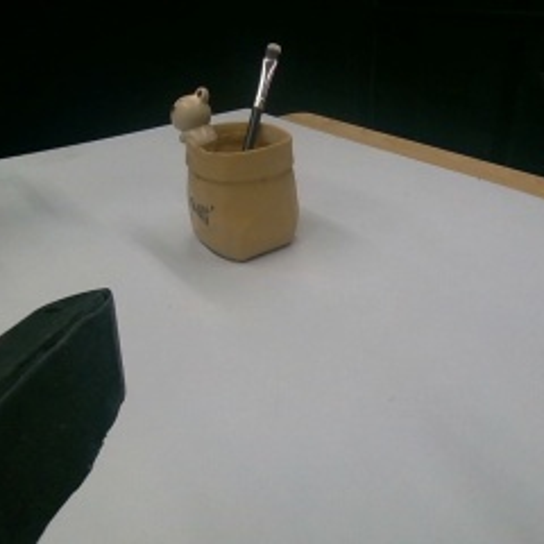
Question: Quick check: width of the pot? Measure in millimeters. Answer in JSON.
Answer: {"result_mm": 72}

